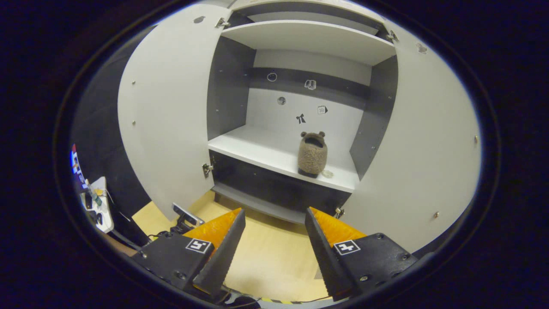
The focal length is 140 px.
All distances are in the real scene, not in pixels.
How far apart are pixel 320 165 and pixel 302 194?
0.889ft

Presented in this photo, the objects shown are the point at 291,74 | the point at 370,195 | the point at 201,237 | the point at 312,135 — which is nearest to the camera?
the point at 201,237

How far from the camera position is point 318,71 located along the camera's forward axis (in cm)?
41.9

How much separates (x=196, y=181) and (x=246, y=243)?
0.999 feet

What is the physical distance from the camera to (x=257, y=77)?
506 mm

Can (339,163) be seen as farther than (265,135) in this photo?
No

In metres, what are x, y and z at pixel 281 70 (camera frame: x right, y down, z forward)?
(0.022, -0.413, 0.464)

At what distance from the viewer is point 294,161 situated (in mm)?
380

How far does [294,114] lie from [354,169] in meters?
0.340

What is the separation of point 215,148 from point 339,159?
407 mm

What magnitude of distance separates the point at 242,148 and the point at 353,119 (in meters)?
0.434

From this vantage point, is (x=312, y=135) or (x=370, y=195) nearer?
(x=370, y=195)

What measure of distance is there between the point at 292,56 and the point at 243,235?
0.826 m

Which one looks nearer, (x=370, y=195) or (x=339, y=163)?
(x=370, y=195)

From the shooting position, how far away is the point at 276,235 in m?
0.445

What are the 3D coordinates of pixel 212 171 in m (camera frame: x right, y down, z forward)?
(-0.231, 0.056, 0.461)

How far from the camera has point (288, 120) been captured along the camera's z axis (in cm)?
56.1

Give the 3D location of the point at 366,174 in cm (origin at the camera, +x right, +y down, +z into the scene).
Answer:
(20.3, 4.3, 25.6)

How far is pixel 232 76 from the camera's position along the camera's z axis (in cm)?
40.0

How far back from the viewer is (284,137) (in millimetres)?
542

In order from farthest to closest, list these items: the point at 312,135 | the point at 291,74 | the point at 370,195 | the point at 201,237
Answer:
1. the point at 291,74
2. the point at 312,135
3. the point at 370,195
4. the point at 201,237

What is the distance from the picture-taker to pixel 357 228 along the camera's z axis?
0.206 metres

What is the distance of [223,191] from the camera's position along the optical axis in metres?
0.472
